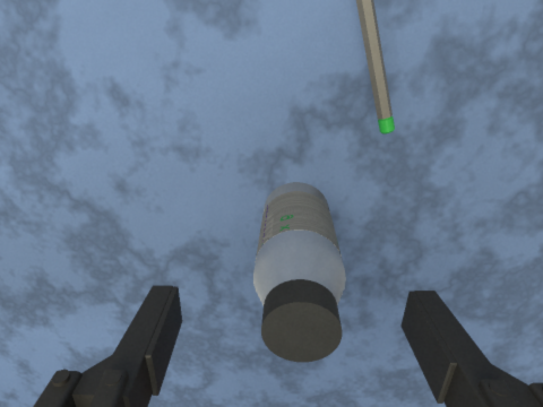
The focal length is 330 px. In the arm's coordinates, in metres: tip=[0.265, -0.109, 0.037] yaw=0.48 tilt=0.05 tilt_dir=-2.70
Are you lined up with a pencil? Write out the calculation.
Pencil: pixel (376, 65)
Where the gripper would land: (291, 270)
Gap right in the image ≈ 0.038 m
Gap up in the image ≈ 0.091 m
Image right, in the arm's axes = (cos(yaw), sin(yaw)) = (cos(0.48), sin(0.48)) = (0.887, 0.462)
Image up, in the arm's axes = (-sin(yaw), cos(yaw)) = (-0.462, 0.887)
Move = gap right * image right + gap up * image up = 0.038 * (0.887, 0.462) + 0.091 * (-0.462, 0.887) = (-0.008, 0.098) m
Goal = tip + move = (0.265, -0.109) + (-0.008, 0.098) = (0.257, -0.011) m
Distance to move = sqrt((-0.008)^2 + 0.098^2) = 0.098 m
Lined up (within 0.02 m)? 0.098 >= 0.02, so no
